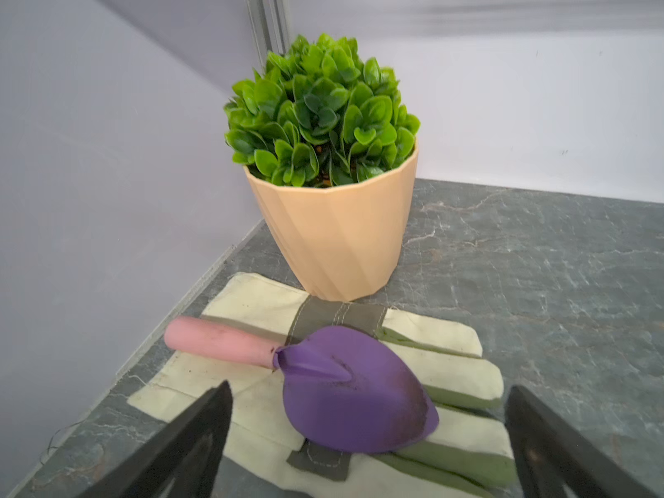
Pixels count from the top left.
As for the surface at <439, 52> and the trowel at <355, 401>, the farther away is the surface at <439, 52>.
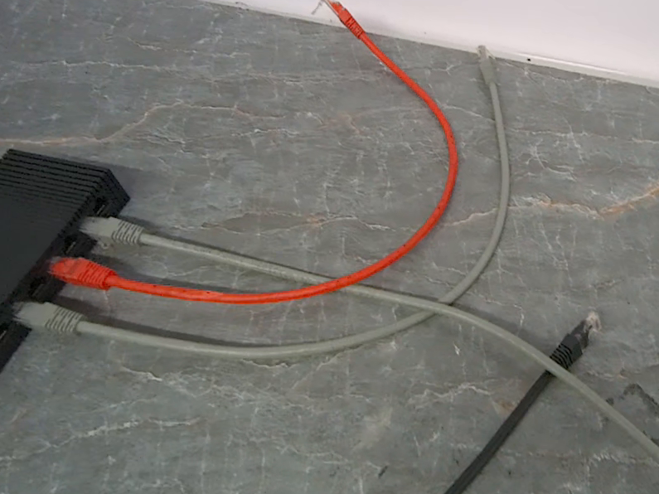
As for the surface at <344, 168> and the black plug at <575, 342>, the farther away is the surface at <344, 168>.
